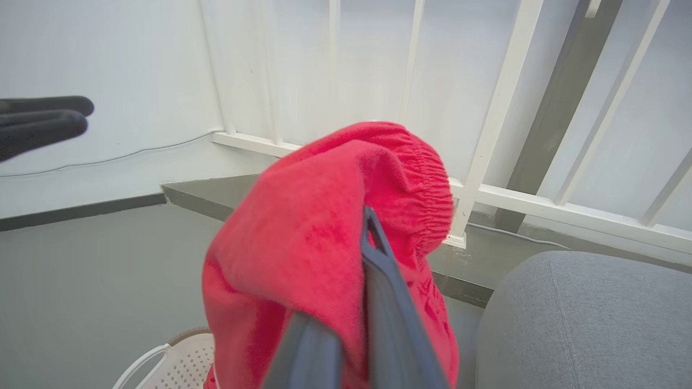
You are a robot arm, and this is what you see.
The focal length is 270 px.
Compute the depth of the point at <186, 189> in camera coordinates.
Close to 0.96 metres.
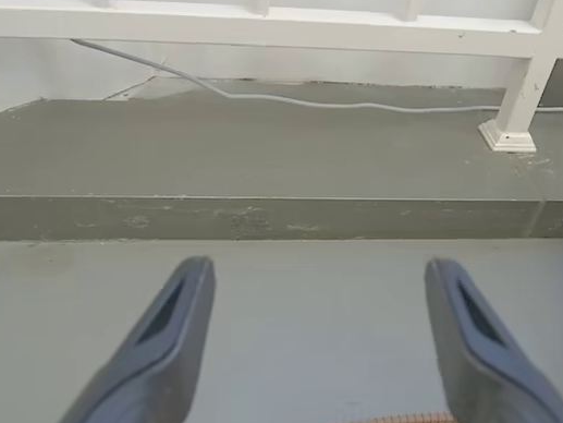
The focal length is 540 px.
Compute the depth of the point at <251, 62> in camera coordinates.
Close to 0.98 metres.
